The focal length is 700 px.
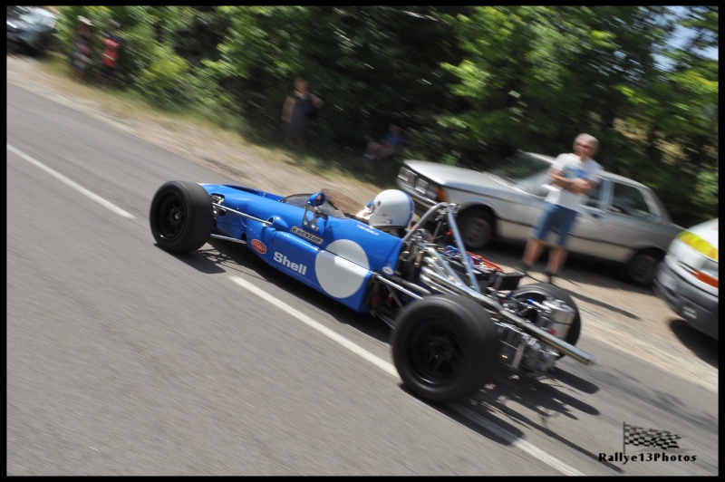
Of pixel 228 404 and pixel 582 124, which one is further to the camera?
pixel 582 124

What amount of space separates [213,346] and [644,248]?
712 centimetres

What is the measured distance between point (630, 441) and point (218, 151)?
385 inches

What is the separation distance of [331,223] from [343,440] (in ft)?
7.97

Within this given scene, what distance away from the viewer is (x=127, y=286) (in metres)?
5.48

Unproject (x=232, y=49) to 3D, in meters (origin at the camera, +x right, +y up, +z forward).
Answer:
(-2.89, 4.26, 15.52)

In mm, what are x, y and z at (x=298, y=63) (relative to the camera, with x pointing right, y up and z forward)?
(-1349, 3741, 14766)

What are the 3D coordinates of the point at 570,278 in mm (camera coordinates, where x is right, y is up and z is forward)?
(2830, -512, 9516)

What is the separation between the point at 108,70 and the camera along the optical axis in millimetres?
16812

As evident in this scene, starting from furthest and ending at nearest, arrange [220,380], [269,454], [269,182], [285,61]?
[285,61] > [269,182] > [220,380] > [269,454]

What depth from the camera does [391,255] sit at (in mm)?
5637

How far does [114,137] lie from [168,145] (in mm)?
925

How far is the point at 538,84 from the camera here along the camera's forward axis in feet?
39.7

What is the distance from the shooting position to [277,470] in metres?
3.54

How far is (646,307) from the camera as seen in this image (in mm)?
8992

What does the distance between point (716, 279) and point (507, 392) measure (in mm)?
3387

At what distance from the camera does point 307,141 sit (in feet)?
49.1

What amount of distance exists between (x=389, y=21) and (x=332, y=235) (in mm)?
10350

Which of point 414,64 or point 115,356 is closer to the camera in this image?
point 115,356

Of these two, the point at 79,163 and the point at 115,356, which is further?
the point at 79,163

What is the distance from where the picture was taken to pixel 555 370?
582 centimetres

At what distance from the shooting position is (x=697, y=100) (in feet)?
35.7

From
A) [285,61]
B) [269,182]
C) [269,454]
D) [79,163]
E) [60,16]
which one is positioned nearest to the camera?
[269,454]
